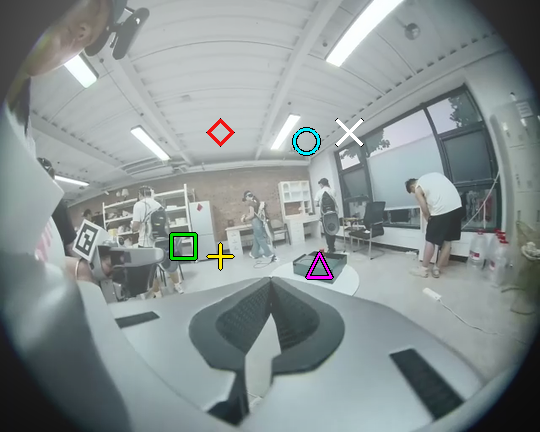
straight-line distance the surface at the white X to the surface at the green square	18.1 feet
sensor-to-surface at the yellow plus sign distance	11.0 feet
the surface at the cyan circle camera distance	11.4 feet
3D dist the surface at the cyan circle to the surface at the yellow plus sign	13.8 feet
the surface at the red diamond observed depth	8.3 feet
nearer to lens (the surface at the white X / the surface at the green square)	The surface at the white X
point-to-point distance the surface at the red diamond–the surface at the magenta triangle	10.6 feet
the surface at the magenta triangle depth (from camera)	2.2 feet
